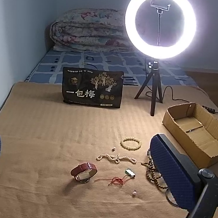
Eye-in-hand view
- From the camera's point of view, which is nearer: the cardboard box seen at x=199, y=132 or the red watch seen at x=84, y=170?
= red watch
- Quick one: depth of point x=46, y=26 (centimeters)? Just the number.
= 121.0
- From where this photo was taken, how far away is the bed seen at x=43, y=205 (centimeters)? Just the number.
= 35.2
